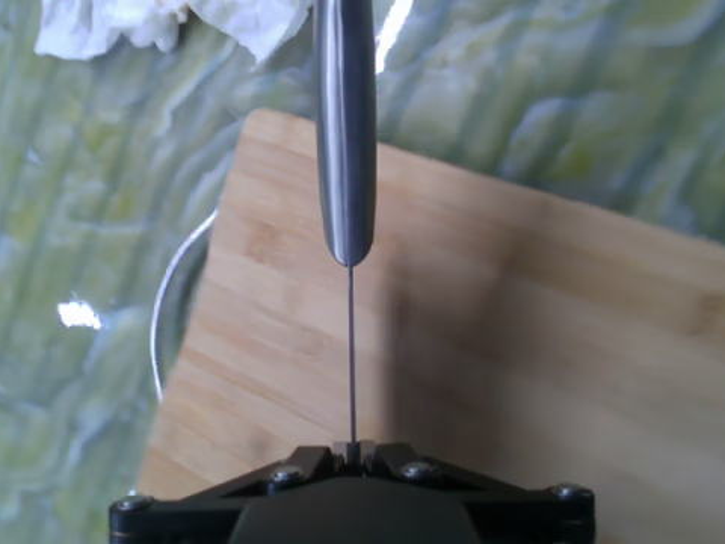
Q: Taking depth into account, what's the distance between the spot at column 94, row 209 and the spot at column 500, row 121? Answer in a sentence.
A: The estimated distance from the spot at column 500, row 121 to the spot at column 94, row 209 is 25.5 cm.
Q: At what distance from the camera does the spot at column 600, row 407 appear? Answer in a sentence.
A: The spot at column 600, row 407 lies at roughly 27.6 cm from the camera.
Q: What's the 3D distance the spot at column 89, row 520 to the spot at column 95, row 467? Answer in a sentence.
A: In the real scene, the spot at column 89, row 520 and the spot at column 95, row 467 are separated by 3.3 cm, point to point.
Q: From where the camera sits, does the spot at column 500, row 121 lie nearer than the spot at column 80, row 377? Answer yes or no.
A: Yes.
